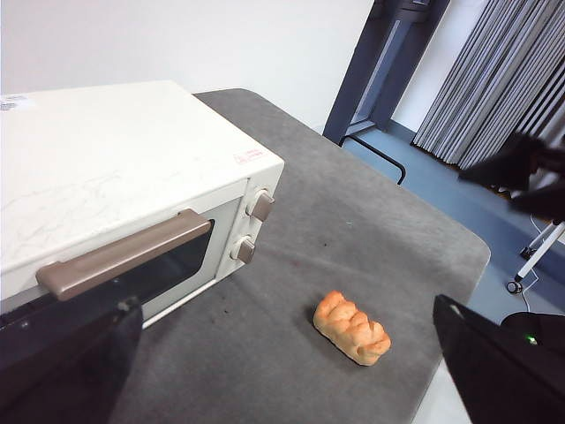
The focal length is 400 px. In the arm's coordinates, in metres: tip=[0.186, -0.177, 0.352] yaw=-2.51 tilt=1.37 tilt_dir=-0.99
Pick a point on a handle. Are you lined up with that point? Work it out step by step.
Handle: pixel (69, 278)
Going straight down, the gripper lands: below the image
Offset right in the image: about -0.118 m
Offset up in the image: about 0.115 m
Image right, in the arm's axes = (cos(yaw), sin(yaw)) = (cos(-2.51), sin(-2.51)) = (-0.807, -0.590)
Image up, in the arm's axes = (-sin(yaw), cos(yaw)) = (0.590, -0.807)
Move = offset right * image right + offset up * image up = -0.118 * (-0.807, -0.590) + 0.115 * (0.590, -0.807) = (0.163, -0.023) m
Goal = tip + move = (0.186, -0.177) + (0.163, -0.023) = (0.349, -0.200) m
Distance to move = sqrt(0.163^2 + (-0.023)^2) = 0.165 m
Lined up (within 0.02 m)? 0.165 >= 0.02, so no
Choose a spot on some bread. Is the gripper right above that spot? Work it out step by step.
Bread: pixel (357, 336)
Going straight down, the gripper lands: below the image
Offset right in the image: about 0.169 m
Offset up in the image: about 0.263 m
Image right, in the arm's axes = (cos(yaw), sin(yaw)) = (cos(-2.51), sin(-2.51)) = (-0.807, -0.590)
Image up, in the arm's axes = (-sin(yaw), cos(yaw)) = (0.590, -0.807)
Move = offset right * image right + offset up * image up = 0.169 * (-0.807, -0.590) + 0.263 * (0.590, -0.807) = (0.019, -0.312) m
Goal = tip + move = (0.186, -0.177) + (0.019, -0.312) = (0.205, -0.489) m
Distance to move = sqrt(0.019^2 + (-0.312)^2) = 0.313 m
Lined up (within 0.02 m)? 0.313 >= 0.02, so no
